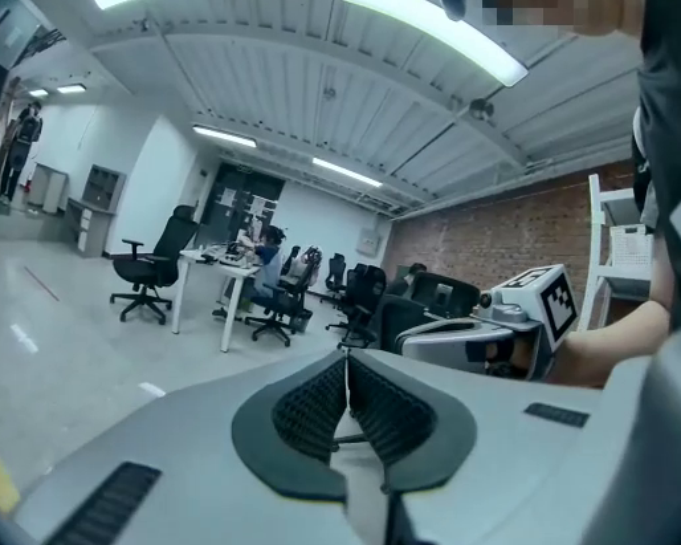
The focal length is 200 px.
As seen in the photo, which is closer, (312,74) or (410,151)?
(312,74)

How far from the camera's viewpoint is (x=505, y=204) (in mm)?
1830

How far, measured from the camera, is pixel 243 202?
166.26 inches

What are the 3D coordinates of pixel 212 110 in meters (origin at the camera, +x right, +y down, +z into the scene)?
(-2.195, -2.685, 2.439)

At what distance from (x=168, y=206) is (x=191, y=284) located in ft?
5.747

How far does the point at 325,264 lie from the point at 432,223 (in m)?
2.456

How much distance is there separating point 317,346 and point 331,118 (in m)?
2.927

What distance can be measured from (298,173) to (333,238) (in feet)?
5.501

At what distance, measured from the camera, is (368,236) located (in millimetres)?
4570

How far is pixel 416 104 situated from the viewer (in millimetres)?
1588

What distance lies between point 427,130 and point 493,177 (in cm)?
114.4

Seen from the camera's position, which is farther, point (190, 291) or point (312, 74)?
point (190, 291)

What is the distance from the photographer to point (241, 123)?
2.737 metres

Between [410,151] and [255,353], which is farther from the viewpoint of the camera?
[410,151]

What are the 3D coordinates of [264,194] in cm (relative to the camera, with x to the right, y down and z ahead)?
(-176.8, -178.6, 425.6)

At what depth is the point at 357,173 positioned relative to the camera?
2.922m

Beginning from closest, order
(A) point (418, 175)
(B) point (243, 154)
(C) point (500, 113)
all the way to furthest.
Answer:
(C) point (500, 113) → (A) point (418, 175) → (B) point (243, 154)

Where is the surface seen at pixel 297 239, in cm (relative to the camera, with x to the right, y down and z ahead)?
(-97.5, -74.3, 441.6)

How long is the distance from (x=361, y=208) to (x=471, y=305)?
4.173 m

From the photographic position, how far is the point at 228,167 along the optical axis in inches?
160.58

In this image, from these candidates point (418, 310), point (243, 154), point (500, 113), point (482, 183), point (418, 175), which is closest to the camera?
point (418, 310)

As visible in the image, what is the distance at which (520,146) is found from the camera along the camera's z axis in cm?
145.4

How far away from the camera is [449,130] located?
176.4 cm
